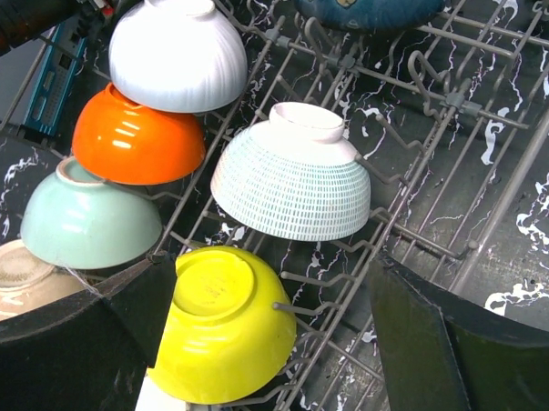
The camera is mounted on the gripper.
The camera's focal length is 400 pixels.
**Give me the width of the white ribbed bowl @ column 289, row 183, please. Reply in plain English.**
0.10 meters wide.

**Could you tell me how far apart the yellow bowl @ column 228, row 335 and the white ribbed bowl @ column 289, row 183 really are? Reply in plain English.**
0.10 meters or so.

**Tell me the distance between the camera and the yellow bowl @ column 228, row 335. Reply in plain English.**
It's 0.24 meters away.

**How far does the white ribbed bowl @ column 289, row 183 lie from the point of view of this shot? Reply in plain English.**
Around 0.23 meters.

